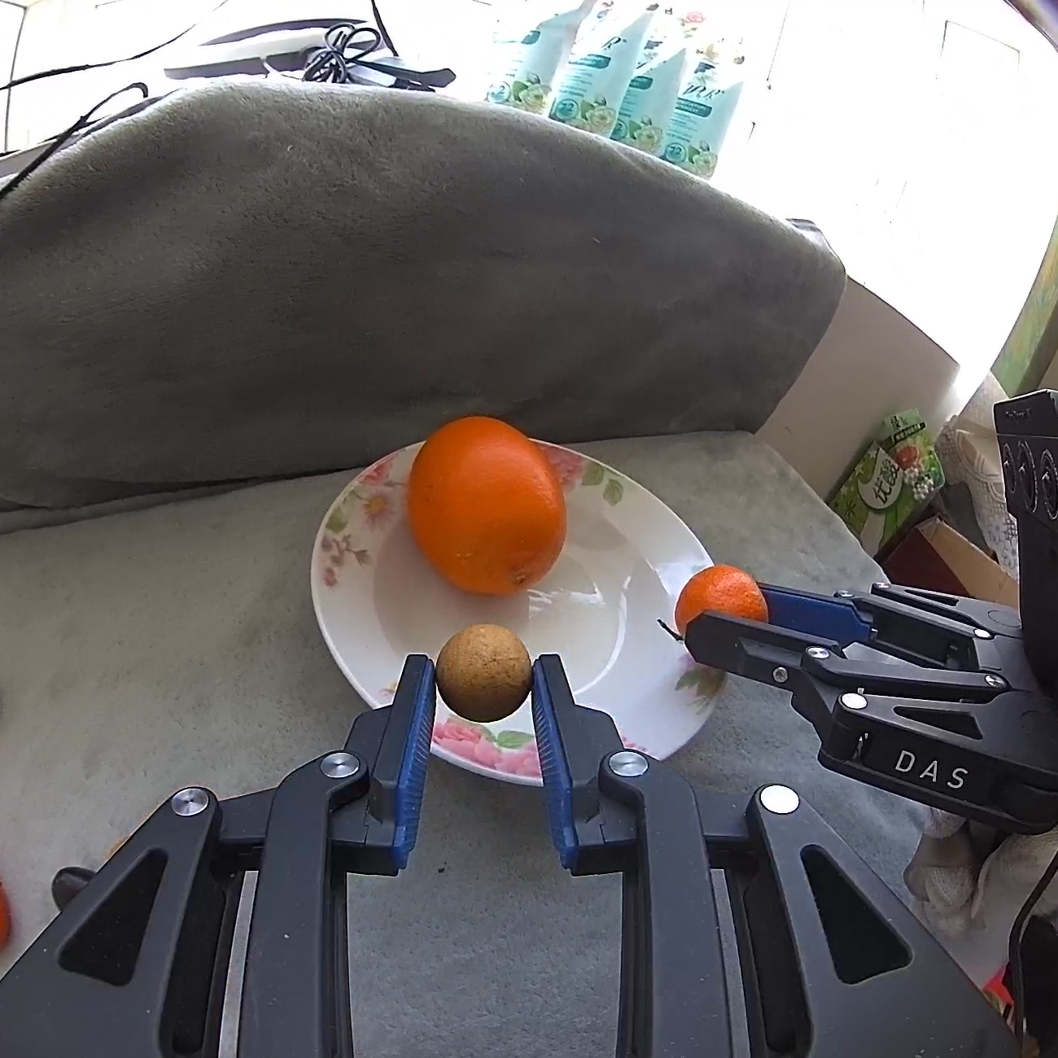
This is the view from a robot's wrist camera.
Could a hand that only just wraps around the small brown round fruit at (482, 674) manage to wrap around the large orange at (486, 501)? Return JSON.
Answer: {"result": "no"}
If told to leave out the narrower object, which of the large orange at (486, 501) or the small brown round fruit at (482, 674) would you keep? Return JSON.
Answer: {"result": "the large orange"}
